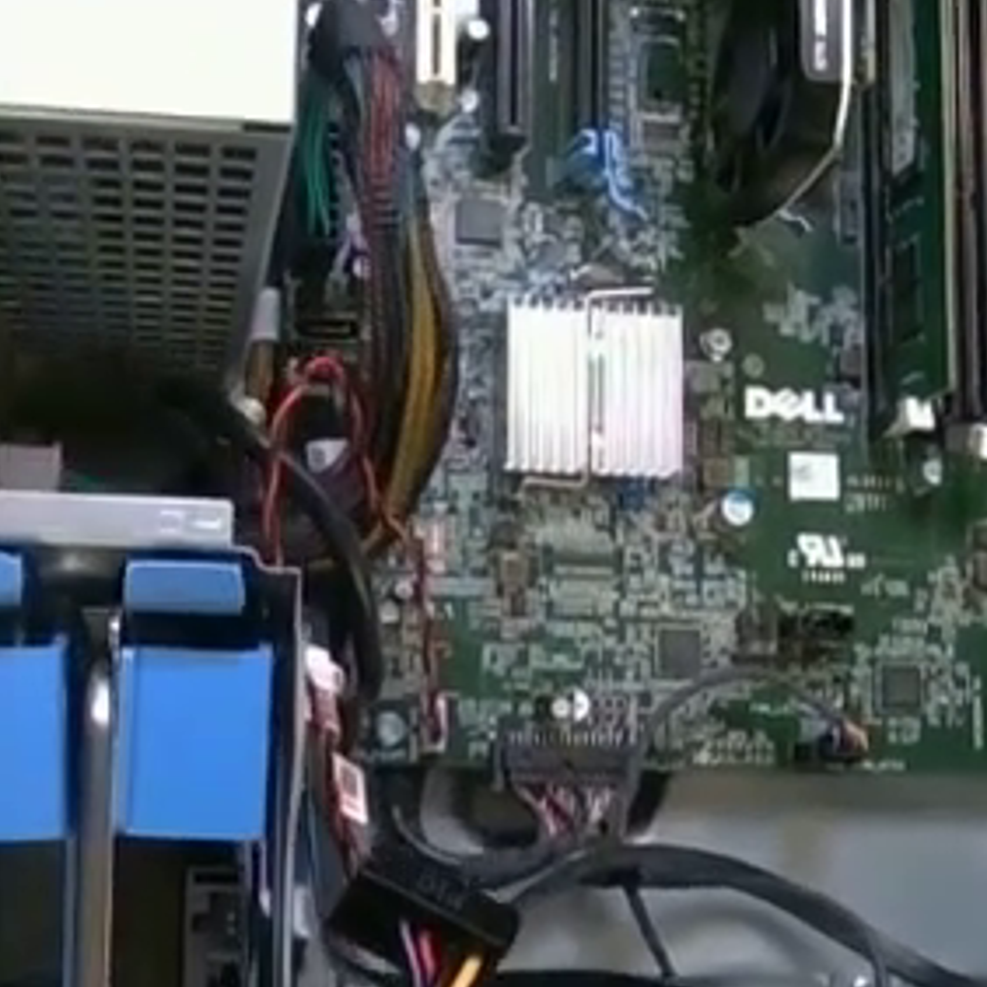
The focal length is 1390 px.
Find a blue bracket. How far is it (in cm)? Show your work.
Position in the image: (197, 705)
Edges: (195, 561), (195, 838)
Size in pixels = 838 − 561 = 277 px
Actual size ≈ 3.8 cm
Distance from the camera = focal length × actual size / size in pixels = 1390 × 3.8 / 277 = 19.1 cm
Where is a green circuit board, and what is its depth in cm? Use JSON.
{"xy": [967, 582], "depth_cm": 35.4}
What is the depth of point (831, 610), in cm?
34.6
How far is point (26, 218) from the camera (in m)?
0.223
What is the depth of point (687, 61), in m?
0.354
